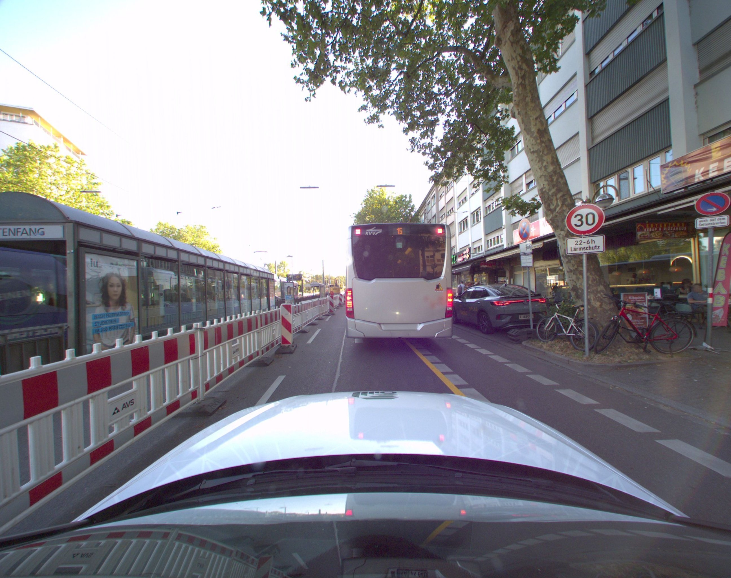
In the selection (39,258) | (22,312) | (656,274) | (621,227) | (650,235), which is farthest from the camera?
(656,274)

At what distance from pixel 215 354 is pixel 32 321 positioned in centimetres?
514

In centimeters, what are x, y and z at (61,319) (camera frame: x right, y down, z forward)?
(-714, 74, 631)

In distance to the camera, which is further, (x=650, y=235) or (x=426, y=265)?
(x=650, y=235)

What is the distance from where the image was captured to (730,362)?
4.55m

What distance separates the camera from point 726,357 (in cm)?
475

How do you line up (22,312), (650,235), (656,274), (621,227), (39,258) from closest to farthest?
(22,312) → (39,258) → (650,235) → (621,227) → (656,274)

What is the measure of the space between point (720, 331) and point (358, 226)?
9.54 m

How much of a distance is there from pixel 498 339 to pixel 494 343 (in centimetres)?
59

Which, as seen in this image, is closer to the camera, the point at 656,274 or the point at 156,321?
the point at 156,321

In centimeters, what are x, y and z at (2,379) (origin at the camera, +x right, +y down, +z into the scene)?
(-479, 118, 356)

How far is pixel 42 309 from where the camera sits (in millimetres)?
5927

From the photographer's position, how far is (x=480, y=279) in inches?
979

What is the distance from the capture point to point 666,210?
24.1 ft

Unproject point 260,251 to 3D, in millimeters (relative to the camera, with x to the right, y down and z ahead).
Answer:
(-10380, -3310, 25743)

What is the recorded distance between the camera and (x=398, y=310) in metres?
6.30

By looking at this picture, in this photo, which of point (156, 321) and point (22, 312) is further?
point (22, 312)

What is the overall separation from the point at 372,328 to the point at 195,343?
366 centimetres

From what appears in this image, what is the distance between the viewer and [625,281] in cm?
1660

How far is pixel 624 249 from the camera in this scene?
1297 centimetres

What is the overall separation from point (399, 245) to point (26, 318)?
791cm

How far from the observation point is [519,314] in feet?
26.9

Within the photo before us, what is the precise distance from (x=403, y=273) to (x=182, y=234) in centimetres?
6507
